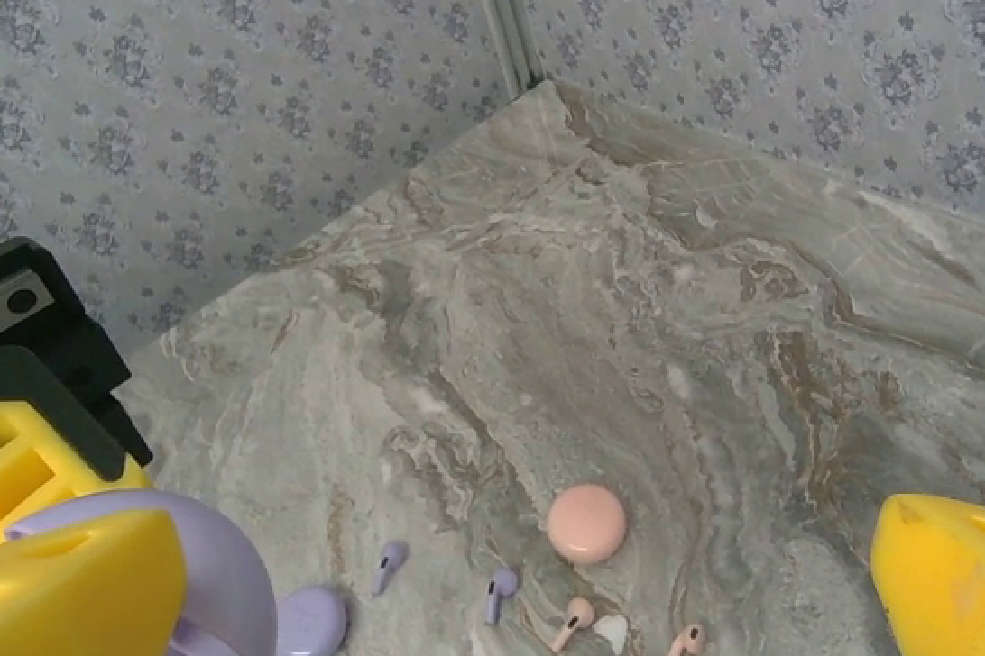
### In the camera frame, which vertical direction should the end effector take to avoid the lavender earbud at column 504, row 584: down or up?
Up

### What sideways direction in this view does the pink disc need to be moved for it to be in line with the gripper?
Left

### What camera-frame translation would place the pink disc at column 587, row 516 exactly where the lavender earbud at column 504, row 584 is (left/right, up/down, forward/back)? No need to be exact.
51mm left / 40mm down / 6mm back

